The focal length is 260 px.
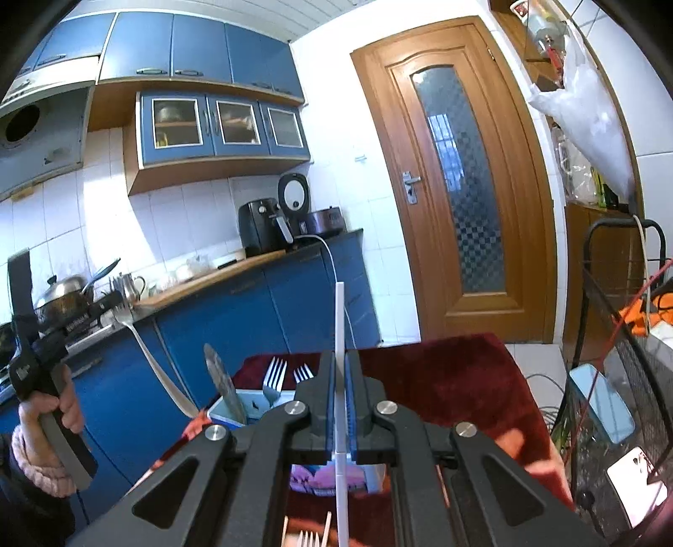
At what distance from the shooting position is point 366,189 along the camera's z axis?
145.0cm

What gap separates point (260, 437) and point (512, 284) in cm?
146.2

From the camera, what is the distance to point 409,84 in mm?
1032

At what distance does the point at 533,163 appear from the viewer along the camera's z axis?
87.7cm

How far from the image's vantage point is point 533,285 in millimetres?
1084

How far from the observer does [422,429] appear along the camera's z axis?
0.218 feet

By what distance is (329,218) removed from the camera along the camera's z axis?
1.430 metres

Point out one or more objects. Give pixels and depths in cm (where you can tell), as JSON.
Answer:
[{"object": "fork", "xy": [309, 539]}, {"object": "white chopstick", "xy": [340, 320]}, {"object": "wire rack", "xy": [610, 337]}, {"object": "light blue utensil box", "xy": [253, 406], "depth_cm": 30.1}, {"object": "knife", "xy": [219, 379], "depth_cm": 28.6}, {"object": "dark red floral cloth", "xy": [442, 379], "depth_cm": 38.0}]

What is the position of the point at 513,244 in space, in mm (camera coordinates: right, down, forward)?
(910, -247, 1093)

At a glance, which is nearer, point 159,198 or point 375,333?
point 159,198

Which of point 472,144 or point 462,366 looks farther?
point 472,144

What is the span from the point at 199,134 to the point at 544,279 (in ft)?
6.065

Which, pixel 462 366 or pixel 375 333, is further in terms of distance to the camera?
pixel 375 333

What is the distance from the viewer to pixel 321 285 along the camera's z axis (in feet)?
4.160

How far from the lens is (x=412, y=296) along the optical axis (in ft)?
5.071

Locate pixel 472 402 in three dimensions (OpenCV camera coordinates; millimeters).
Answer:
(192, 157, 304)

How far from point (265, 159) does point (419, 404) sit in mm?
1380

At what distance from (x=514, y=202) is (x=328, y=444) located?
1.394 meters
